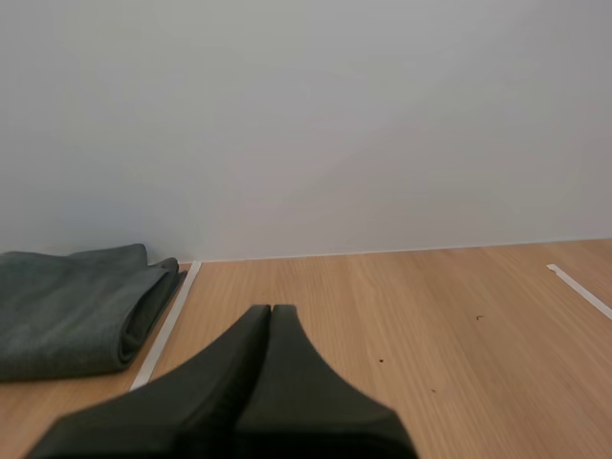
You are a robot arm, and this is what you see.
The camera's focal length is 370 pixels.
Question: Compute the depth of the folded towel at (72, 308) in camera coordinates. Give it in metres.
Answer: The folded towel at (72, 308) is at a depth of 0.362 m.

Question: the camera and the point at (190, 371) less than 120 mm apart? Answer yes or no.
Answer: Yes.

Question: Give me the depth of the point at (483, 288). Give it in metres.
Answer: The estimated depth of the point at (483, 288) from the camera is 0.415 m.

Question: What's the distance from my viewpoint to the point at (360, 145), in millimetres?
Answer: The point at (360, 145) is at a depth of 441 mm.

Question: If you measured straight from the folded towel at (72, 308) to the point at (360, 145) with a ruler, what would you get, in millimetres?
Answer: The 3D distance between the folded towel at (72, 308) and the point at (360, 145) comes to 351 mm.

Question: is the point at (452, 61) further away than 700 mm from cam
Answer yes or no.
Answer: No.

